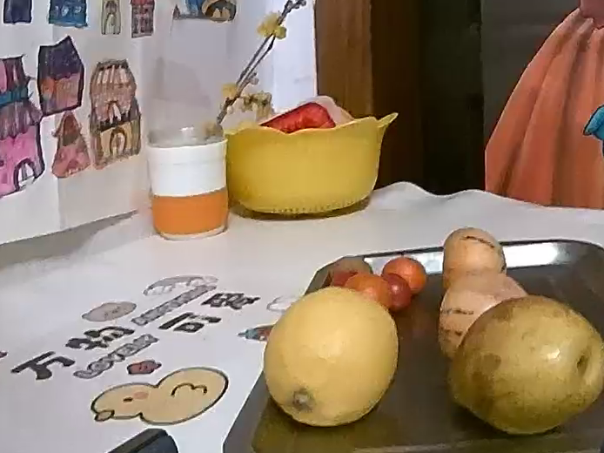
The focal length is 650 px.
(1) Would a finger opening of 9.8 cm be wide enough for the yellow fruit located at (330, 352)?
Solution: yep
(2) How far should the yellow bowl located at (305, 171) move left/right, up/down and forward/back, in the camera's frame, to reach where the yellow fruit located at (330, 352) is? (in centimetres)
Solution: right 6.1 cm, down 13.7 cm, back 40.4 cm
